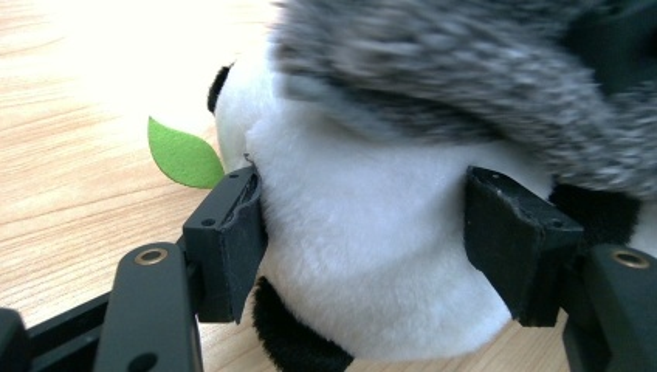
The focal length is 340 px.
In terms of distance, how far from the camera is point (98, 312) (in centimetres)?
6.1

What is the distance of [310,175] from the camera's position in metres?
0.08

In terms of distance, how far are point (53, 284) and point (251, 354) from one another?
8.6 centimetres

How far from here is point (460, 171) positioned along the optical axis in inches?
3.39

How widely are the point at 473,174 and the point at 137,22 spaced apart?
0.26 meters

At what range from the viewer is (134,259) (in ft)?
0.21

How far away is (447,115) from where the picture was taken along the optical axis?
8.4 centimetres

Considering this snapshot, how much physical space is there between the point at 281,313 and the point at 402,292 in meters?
0.04

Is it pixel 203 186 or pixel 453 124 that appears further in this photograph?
pixel 203 186

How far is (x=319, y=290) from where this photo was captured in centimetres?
8.4

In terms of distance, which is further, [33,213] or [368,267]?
[33,213]

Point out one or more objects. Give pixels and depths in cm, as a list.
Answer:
- white-and-black plush toy (364, 264): 8.1 cm
- green felt leaf (182, 155): 18.5 cm

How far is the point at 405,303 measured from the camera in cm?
8.5

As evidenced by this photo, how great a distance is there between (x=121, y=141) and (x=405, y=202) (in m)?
0.17

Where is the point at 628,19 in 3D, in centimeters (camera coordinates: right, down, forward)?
(6.5, -3.6, 7.3)

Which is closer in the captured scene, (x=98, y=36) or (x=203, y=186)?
(x=203, y=186)

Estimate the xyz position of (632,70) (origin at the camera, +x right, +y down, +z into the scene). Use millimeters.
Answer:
(71, -27, 78)

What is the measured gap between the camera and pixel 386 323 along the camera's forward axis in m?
0.09
